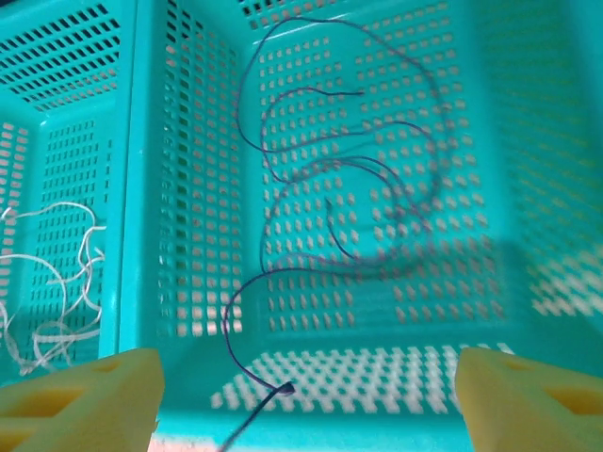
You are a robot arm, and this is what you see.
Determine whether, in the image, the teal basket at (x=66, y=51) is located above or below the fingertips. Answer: In the image, the teal basket at (x=66, y=51) is above the fingertips.
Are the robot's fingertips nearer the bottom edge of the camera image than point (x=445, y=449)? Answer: No.
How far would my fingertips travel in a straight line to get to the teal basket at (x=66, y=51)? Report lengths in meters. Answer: 0.390 meters away.
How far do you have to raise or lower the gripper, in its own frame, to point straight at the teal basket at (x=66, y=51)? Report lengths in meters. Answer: Shift 0.071 meters up.
